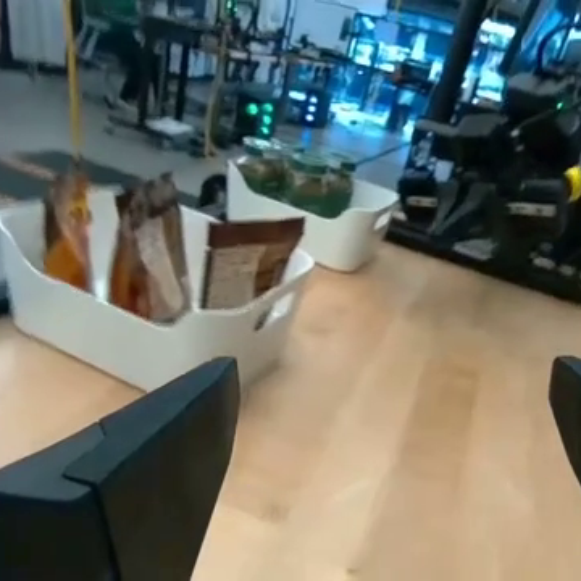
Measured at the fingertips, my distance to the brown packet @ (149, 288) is 248 millimetres.
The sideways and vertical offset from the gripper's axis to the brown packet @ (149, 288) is 130 millimetres left and 49 millimetres down.
